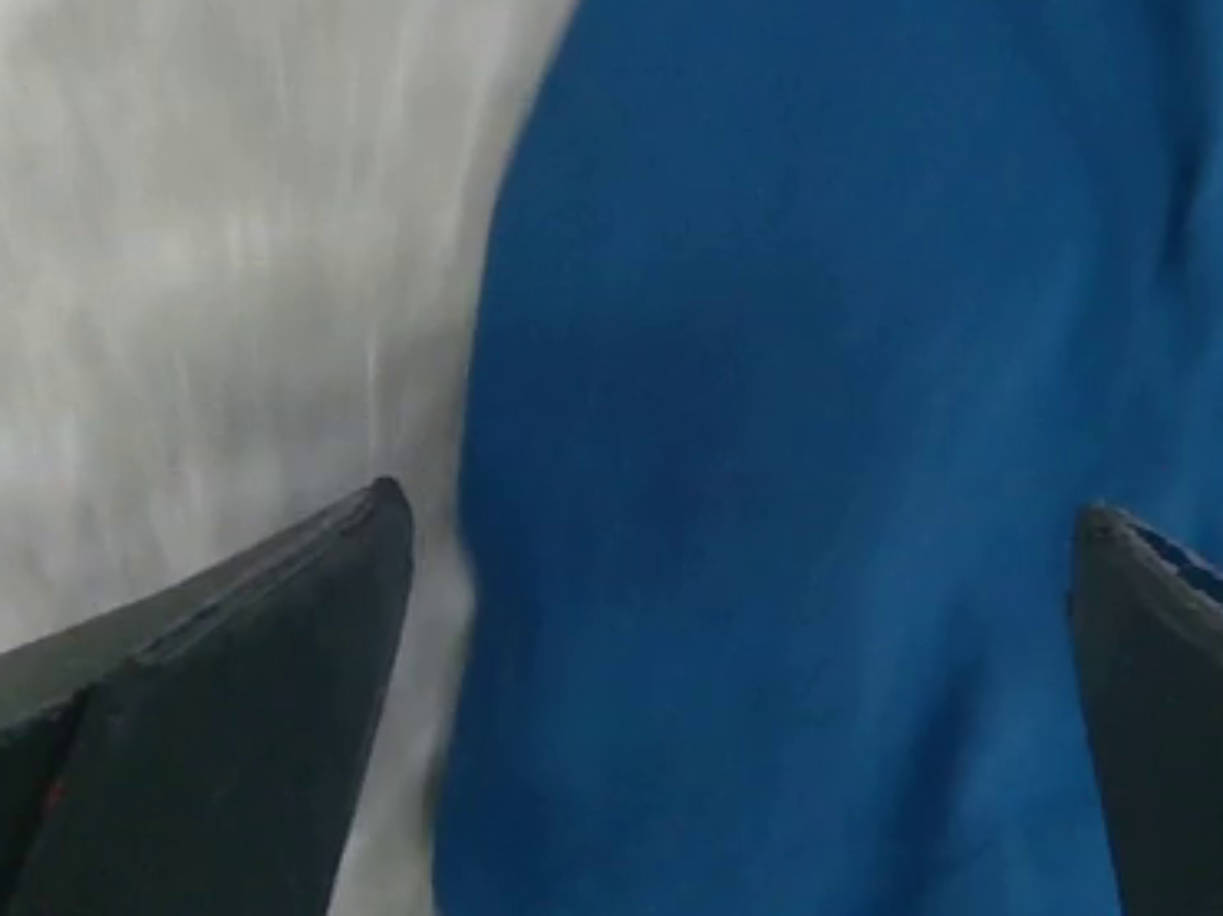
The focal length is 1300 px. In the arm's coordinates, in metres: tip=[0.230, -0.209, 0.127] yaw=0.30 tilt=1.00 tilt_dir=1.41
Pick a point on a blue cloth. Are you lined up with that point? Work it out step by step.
Blue cloth: pixel (1089, 54)
Where the gripper would land if lowered vertically: (418, 454)
Gap right in the picture ~ 0.167 m
Gap up in the picture ~ 0.095 m
Picture right, in the arm's axes = (cos(yaw), sin(yaw)) = (cos(0.30), sin(0.30)) = (0.955, 0.296)
Picture up, in the arm's axes = (-sin(yaw), cos(yaw)) = (-0.296, 0.955)
Move = gap right * picture right + gap up * picture up = 0.167 * (0.955, 0.296) + 0.095 * (-0.296, 0.955) = (0.131, 0.140) m
New position = tip + move = (0.230, -0.209) + (0.131, 0.140) = (0.361, -0.069) m
Length of the move = sqrt(0.131**2 + 0.140**2) = 0.192 m
Lined up (within 0.02 m)? 0.192 >= 0.02, so no
